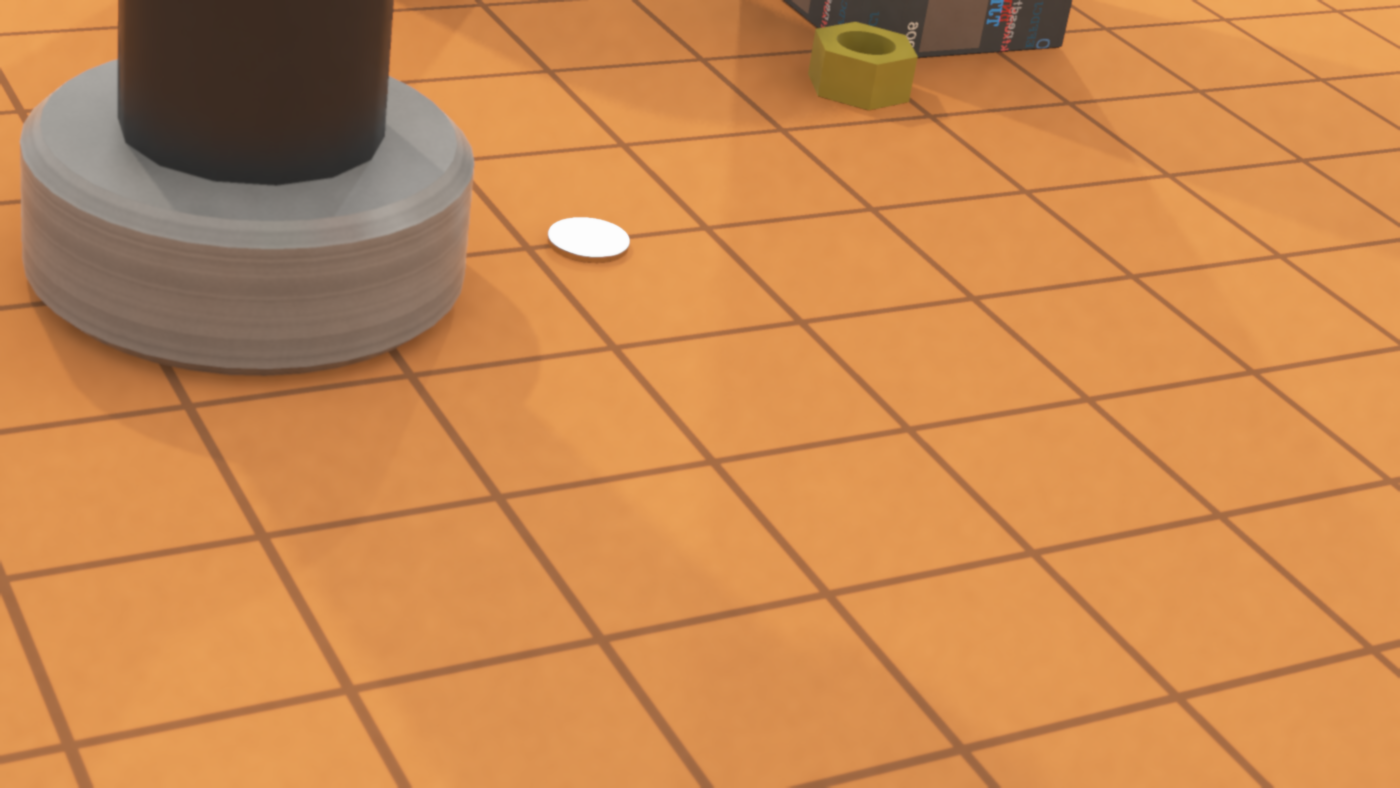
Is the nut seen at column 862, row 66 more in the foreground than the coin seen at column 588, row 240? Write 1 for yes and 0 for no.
0
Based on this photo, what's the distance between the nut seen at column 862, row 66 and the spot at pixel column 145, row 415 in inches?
9.6
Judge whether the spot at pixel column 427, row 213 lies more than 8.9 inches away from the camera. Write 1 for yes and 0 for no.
1
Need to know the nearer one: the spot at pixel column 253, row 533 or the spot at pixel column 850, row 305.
spot at pixel column 253, row 533
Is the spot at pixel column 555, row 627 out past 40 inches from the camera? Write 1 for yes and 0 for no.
0
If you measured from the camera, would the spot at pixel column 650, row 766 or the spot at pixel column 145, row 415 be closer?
spot at pixel column 650, row 766
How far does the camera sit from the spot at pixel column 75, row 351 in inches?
18.3
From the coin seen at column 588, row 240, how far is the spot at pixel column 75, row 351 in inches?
4.8
